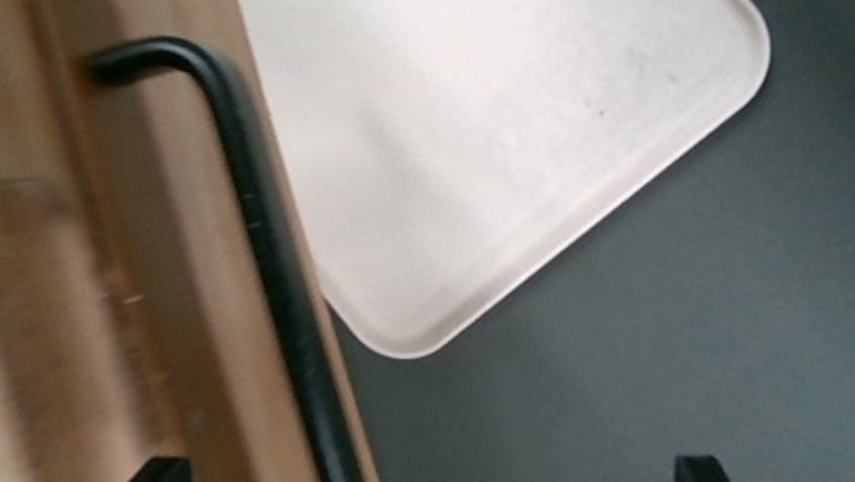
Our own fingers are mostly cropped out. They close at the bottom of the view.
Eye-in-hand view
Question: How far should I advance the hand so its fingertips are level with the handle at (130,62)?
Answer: around 3.7cm

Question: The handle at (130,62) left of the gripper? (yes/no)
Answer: yes

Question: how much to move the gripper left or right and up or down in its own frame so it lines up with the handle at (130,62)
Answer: left 6.8cm / up 7.8cm

